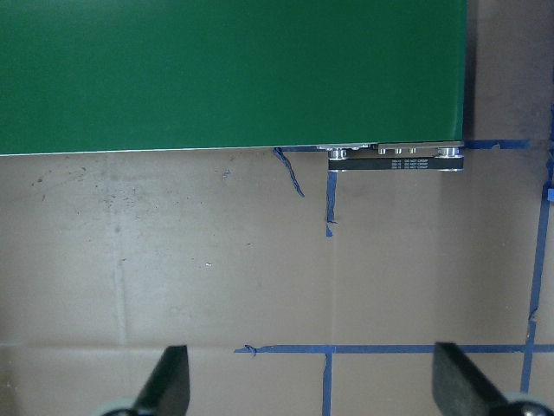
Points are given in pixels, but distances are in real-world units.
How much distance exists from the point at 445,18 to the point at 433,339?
0.35 meters

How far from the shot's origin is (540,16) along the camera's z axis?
415 mm

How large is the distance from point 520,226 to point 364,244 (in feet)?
0.58

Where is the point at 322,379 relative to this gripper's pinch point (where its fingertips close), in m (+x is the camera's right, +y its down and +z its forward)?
(0.041, 0.150, 0.329)

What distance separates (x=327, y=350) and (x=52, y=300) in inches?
13.19

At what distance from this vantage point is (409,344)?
0.48 meters

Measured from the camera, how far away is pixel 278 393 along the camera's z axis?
493mm

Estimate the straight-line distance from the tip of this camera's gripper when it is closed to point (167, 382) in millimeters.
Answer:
61

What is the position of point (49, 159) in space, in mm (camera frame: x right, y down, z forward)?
(-258, -54, 453)

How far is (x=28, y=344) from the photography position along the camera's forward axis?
1.611ft

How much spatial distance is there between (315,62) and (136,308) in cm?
34.3

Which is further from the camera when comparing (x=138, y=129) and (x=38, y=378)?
(x=38, y=378)

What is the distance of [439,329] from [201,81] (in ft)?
1.25

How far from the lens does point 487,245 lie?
1.499ft

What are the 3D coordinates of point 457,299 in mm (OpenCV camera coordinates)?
(208, 106, 468)

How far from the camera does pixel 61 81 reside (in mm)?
371

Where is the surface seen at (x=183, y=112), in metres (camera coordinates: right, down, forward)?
(-0.088, -0.088, 0.371)

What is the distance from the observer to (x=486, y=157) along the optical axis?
0.44 m

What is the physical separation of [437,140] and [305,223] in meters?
0.17

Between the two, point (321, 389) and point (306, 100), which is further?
point (321, 389)

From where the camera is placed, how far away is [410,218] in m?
0.45

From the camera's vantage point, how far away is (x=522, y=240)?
1.492 ft

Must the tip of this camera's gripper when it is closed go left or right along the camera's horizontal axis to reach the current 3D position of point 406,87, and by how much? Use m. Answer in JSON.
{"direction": "right", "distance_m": 0.104}

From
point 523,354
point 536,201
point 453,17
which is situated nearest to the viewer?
point 453,17

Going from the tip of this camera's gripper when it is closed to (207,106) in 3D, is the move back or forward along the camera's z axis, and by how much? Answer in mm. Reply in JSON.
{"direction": "forward", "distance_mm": 210}

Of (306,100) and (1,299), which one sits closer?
(306,100)

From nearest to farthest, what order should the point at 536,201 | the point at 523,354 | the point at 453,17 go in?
1. the point at 453,17
2. the point at 536,201
3. the point at 523,354
